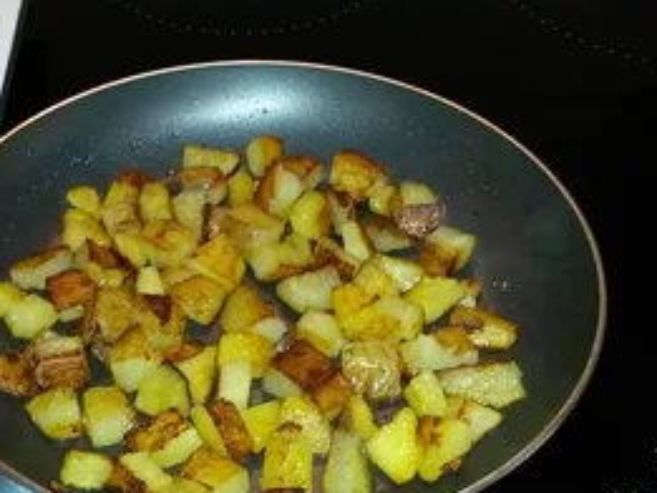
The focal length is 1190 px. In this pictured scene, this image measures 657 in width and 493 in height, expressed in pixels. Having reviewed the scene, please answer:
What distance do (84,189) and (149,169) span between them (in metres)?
0.05

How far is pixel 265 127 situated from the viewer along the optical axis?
0.69m

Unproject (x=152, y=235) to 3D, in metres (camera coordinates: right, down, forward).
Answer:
(-0.09, -0.01, 0.61)

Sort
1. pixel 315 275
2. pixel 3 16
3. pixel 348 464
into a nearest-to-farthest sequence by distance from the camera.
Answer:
1. pixel 348 464
2. pixel 315 275
3. pixel 3 16

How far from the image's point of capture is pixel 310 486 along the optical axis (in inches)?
20.0

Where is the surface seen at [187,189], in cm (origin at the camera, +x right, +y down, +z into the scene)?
(-8, -3, 64)

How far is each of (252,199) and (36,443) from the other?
187 mm

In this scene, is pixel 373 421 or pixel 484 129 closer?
pixel 373 421

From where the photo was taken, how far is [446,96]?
707mm

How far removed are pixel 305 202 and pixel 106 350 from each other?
137 millimetres

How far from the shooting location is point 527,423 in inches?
21.0

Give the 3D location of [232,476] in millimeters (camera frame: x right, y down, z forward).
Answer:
(-41, 98, 498)

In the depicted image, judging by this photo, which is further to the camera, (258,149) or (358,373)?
(258,149)

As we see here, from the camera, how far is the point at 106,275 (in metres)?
0.59

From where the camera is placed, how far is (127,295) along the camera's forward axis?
0.58 metres

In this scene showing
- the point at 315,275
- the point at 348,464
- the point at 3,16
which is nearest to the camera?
the point at 348,464

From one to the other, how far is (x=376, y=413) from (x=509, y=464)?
3.7 inches

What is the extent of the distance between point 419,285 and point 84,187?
19 centimetres

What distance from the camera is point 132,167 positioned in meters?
0.67

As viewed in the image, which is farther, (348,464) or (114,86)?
(114,86)

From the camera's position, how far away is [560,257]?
1.96 ft

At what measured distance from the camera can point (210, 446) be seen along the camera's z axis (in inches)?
20.6

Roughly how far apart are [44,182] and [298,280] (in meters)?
0.15
